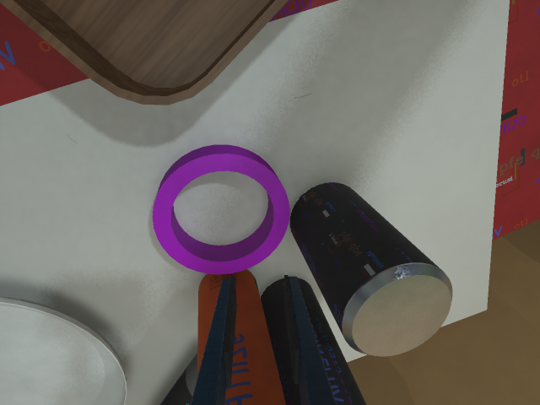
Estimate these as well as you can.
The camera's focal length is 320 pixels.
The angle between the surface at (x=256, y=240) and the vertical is 0 deg.
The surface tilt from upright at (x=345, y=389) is 0 deg.
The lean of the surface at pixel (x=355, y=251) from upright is 0 deg.
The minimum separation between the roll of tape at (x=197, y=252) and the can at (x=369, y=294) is 7 mm.
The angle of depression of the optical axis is 62 deg.
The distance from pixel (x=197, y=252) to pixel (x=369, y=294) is 140 mm.
